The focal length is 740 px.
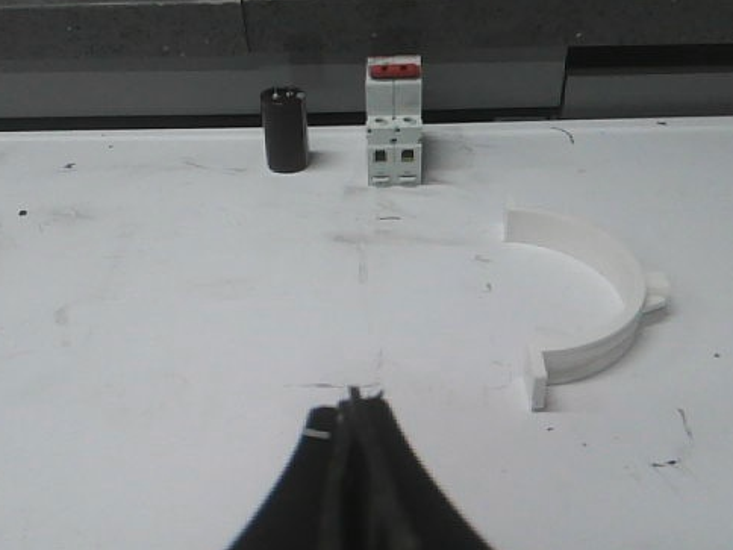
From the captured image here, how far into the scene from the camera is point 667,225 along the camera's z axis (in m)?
0.443

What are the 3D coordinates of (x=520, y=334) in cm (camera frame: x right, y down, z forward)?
(7.5, 2.9, 36.8)

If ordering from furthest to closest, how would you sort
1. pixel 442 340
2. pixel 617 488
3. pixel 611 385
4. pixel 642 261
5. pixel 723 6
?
pixel 723 6
pixel 642 261
pixel 442 340
pixel 611 385
pixel 617 488

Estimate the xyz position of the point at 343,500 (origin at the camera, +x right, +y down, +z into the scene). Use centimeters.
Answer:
(-0.3, 2.6, 8.6)

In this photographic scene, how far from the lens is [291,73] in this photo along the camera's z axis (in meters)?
0.545

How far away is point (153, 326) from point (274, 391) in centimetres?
8.2

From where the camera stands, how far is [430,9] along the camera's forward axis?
50.6 centimetres

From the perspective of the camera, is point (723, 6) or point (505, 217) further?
point (723, 6)

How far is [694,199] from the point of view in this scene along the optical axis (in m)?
0.464

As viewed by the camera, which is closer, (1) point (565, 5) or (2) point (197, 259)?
(2) point (197, 259)

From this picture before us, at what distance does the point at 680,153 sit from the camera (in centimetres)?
51.2

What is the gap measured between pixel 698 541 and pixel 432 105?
1.221ft

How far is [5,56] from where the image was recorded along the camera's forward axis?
1.758ft

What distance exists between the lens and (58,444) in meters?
0.316

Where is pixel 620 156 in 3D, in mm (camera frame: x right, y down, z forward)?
(171, -80, 510)

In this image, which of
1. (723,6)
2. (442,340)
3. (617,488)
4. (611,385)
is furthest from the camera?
(723,6)

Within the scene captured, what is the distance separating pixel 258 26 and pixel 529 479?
36.6cm

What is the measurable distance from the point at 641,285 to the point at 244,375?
7.79 inches

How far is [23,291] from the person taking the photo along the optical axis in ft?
1.332

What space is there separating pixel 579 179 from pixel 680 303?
130mm

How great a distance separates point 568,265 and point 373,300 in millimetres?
111

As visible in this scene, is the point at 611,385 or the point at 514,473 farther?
the point at 611,385

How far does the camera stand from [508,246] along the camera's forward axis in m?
0.431
